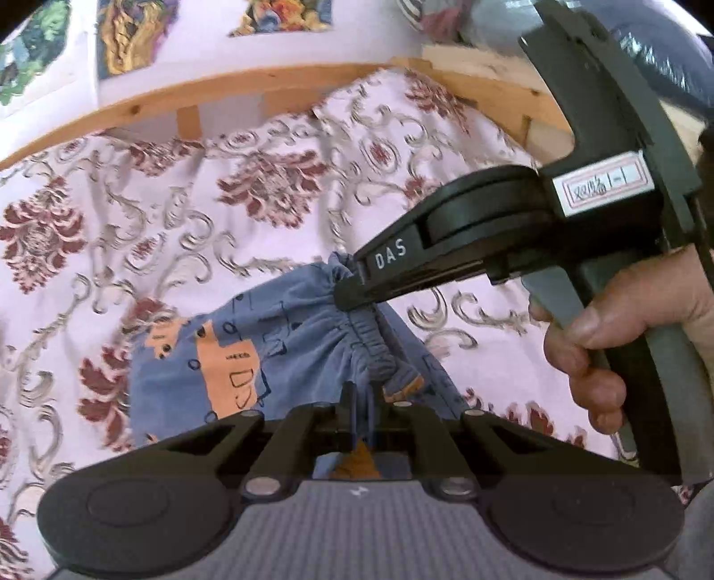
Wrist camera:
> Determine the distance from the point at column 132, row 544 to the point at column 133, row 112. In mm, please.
706 mm
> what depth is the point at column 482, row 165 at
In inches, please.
17.9 in
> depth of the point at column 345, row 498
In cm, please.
5.8 cm
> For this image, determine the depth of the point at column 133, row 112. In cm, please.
43.9 cm
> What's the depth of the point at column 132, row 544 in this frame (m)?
0.035 m
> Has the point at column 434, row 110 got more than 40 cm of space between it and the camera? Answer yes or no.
Yes
